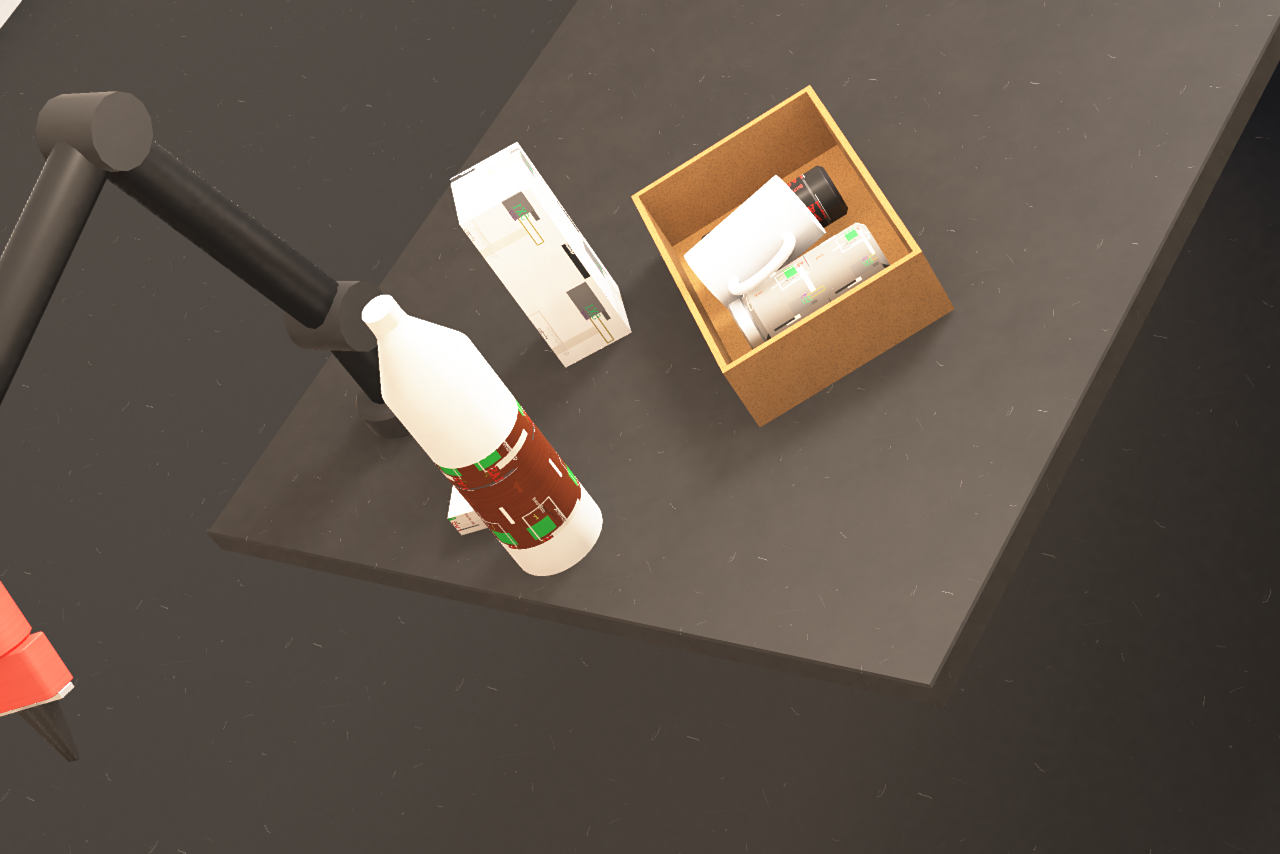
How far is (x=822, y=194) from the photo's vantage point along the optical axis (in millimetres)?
2294

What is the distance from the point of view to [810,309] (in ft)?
7.166

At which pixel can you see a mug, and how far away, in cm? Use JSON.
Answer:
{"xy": [754, 242], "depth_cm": 222.2}

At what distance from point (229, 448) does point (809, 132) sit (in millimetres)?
1802

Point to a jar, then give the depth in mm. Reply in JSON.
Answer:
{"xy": [808, 284], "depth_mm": 2184}

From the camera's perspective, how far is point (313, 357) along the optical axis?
4.016m

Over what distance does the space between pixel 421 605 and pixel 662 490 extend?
1.346 metres

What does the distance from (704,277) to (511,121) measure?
1.808 ft

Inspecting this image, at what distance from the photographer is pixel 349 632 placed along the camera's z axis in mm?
3533

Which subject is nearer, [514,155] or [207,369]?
[514,155]

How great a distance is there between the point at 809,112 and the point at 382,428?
0.513m

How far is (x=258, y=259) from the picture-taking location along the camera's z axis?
226.1 centimetres

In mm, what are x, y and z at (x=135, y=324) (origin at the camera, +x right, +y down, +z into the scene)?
(-878, -178, 4336)

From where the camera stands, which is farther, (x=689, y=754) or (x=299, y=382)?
(x=299, y=382)

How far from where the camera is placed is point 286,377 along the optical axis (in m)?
4.016

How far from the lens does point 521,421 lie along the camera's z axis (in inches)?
83.51

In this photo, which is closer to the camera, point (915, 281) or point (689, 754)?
point (915, 281)

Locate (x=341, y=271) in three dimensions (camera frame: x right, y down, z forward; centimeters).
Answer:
(-49.6, -25.8, 413.9)

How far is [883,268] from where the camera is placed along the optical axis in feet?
7.146
